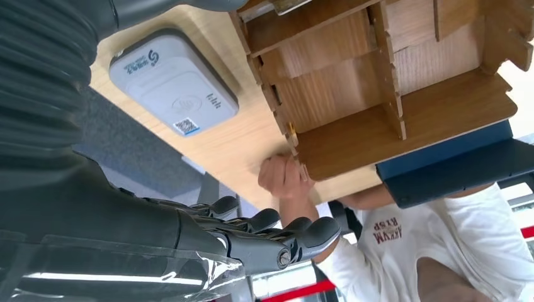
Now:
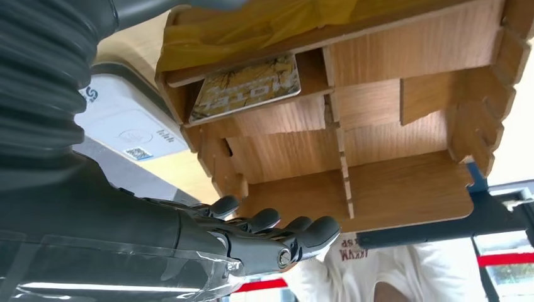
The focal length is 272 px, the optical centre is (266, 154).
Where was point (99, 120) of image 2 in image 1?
[157, 87]
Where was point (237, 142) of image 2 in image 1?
[285, 88]
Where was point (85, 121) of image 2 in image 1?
[143, 90]
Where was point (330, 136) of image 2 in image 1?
[371, 64]
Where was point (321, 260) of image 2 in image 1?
[356, 245]
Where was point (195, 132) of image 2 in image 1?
[257, 67]
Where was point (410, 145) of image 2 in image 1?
[444, 67]
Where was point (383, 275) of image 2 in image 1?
[422, 251]
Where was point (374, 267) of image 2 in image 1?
[412, 245]
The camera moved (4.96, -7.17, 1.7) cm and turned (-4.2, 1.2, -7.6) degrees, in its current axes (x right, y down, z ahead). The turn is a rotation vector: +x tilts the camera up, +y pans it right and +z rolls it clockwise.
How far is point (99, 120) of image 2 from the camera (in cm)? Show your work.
In image 1: (157, 87)
Lens distortion: small
Corrected for the turn = (157, 87) rotated by (4.2, -1.2, 7.6) degrees = (159, 50)
Parallax in y = 50 - 120 = -70 px
Pixels from centre = 50 - 154 = -104 px
Depth = (focal length × move down - pixels from centre × move ahead) / parallax = (272 × (-7.17) - (-104) × 1.7) / (-70) = (-1950.24 - (-176.8)) / (-70) = -1773.44 / (-70) = 25.3 cm
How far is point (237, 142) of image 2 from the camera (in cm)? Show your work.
In image 1: (285, 88)
Lens distortion: small
Corrected for the turn = (285, 88) rotated by (4.2, -1.2, 7.6) degrees = (290, 69)
Parallax in y = 69 - 142 = -73 px
Pixels from centre = 69 - 154 = -85 px
Depth = (focal length × move down - pixels from centre × move ahead) / parallax = (272 × (-7.17) - (-85) × 1.7) / (-73) = (-1950.24 - (-144.5)) / (-73) = -1805.74 / (-73) = 24.7 cm
